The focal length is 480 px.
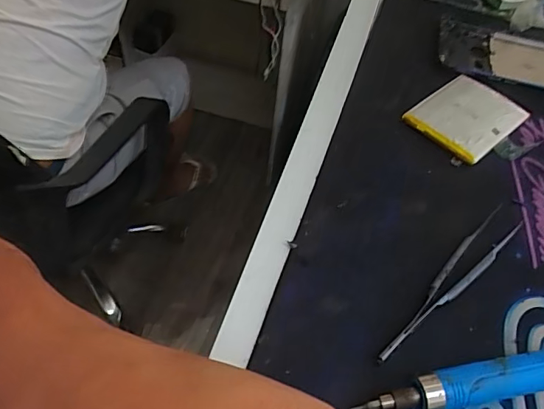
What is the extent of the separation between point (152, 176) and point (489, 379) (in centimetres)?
106.2

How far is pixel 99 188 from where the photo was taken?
101.5cm

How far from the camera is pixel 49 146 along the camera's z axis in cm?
88.4

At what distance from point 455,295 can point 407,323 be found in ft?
0.115

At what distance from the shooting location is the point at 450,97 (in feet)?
1.204

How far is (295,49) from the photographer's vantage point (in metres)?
1.279

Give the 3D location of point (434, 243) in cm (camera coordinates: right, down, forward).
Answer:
(9.6, 2.3, 28.6)

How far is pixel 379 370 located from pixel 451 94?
0.225 meters

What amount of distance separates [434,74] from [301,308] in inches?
9.25

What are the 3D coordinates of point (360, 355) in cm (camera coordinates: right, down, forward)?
(4.5, 7.7, 24.7)

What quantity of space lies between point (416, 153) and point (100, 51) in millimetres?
808

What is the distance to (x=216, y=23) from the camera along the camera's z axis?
1.300 meters

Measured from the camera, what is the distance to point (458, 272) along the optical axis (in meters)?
0.276

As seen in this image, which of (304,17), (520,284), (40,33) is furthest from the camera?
(304,17)

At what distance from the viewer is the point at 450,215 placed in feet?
0.991

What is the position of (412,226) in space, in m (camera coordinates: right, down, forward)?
(0.085, 0.013, 0.294)

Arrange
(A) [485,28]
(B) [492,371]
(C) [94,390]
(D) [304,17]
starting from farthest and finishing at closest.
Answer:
1. (D) [304,17]
2. (A) [485,28]
3. (B) [492,371]
4. (C) [94,390]

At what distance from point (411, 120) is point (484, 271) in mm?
126

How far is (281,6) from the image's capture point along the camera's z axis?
112.8 cm

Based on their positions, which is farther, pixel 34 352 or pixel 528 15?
pixel 528 15

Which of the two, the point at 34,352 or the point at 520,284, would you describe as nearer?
the point at 34,352

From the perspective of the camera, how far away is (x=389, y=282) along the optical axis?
0.888 ft

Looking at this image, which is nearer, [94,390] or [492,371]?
[94,390]
